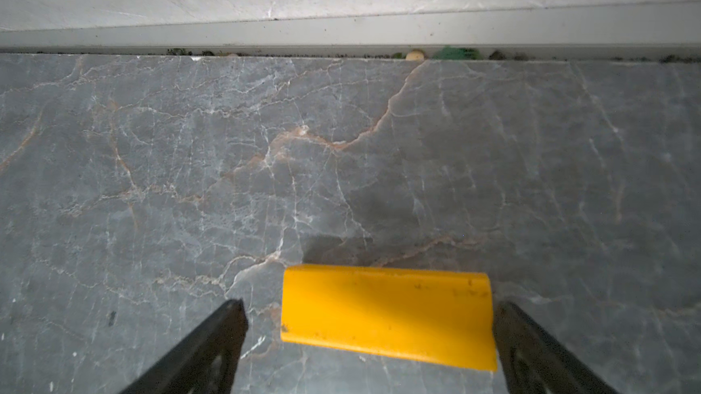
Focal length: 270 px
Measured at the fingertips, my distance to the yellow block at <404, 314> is 0.018 meters.
